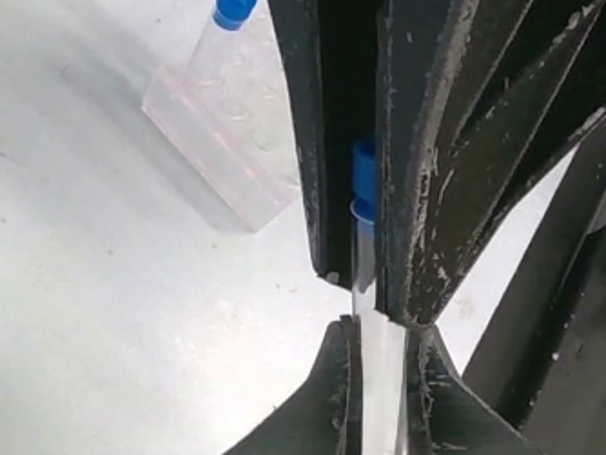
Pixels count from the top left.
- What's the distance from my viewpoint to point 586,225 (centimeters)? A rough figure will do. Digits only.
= 43
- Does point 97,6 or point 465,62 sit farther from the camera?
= point 97,6
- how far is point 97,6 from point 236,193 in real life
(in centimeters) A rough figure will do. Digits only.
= 10
